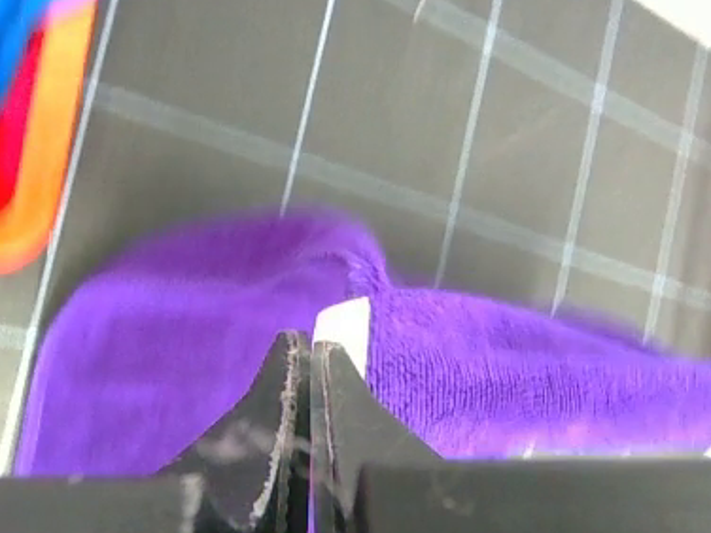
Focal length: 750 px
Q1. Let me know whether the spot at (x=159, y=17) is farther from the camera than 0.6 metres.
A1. no

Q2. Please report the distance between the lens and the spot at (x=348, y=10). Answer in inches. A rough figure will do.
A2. Estimated at 15 inches.

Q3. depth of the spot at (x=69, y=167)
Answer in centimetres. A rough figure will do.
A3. It's roughly 31 centimetres from the lens.

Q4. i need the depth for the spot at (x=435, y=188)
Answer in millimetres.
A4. Depth: 431 millimetres.

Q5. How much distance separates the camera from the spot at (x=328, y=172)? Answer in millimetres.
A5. It's about 389 millimetres away.

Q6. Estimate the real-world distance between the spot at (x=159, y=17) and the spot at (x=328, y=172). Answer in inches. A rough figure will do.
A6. Looks like 4 inches.

